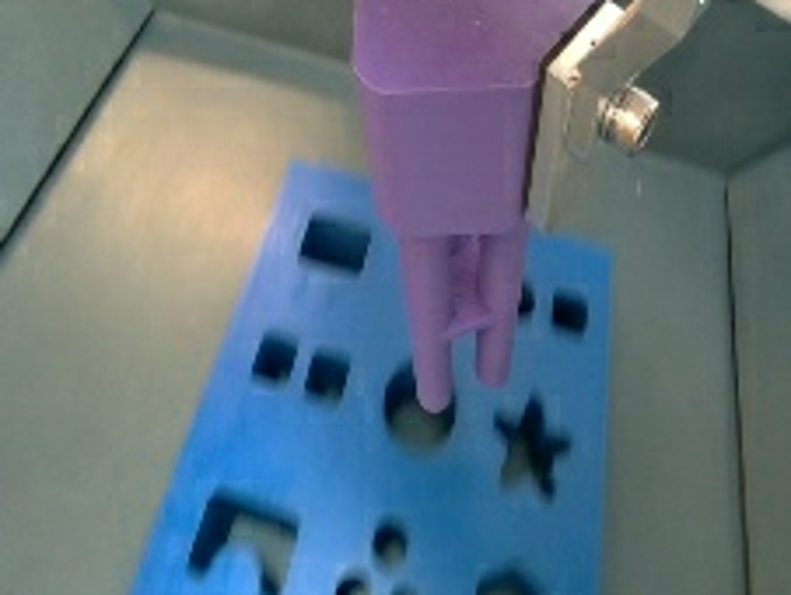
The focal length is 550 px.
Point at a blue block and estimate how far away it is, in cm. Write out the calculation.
Pixel: (313, 523)
Opposite edges: (204, 397), (600, 516)
Apparent span = √((600 − 204)² + (516 − 397)²) = 413 px
Real span ≈ 22.5 cm
Distance from the camera = focal length × real span / apparent span = 550 × 22.5 / 413 = 30.0 cm
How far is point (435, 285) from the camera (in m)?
0.166
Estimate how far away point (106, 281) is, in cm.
39.2
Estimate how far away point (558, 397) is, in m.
0.322
